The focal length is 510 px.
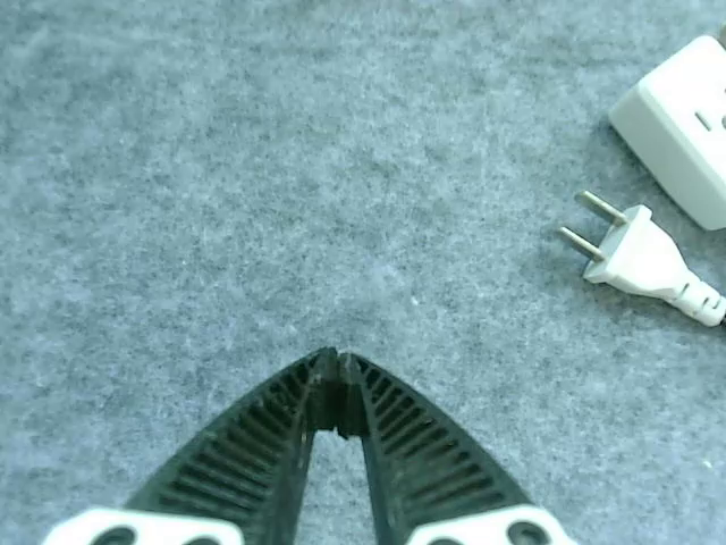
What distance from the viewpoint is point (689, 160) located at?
13.7cm

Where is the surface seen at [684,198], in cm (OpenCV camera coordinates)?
(8.8, -2.2, 14.6)

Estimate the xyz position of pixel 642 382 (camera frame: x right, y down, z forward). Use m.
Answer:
(0.076, 0.031, 0.146)

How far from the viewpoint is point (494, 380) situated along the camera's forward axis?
0.476 ft

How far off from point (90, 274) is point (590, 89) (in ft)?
0.529

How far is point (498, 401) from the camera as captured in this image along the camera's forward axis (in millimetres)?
144

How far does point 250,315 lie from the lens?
0.146m

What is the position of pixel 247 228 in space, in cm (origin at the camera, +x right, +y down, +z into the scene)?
(-3.8, -1.3, 15.0)

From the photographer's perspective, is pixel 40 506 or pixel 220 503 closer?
pixel 220 503

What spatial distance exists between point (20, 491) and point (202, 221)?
8.7 centimetres

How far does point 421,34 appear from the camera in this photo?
164 mm

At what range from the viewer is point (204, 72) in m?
0.159

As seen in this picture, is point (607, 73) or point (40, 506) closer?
point (40, 506)

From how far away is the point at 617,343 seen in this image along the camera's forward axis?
0.486 feet

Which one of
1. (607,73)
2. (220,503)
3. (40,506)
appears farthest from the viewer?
(607,73)

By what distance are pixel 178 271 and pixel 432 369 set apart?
78 mm

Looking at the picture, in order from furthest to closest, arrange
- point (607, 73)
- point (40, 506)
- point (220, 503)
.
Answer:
point (607, 73)
point (40, 506)
point (220, 503)

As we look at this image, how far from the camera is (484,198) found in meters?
0.154

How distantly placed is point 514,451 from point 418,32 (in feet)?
0.429

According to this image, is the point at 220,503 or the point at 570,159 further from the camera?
the point at 570,159

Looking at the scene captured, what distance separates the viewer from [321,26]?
0.163m

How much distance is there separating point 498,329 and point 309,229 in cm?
6.2

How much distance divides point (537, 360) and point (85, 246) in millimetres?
134
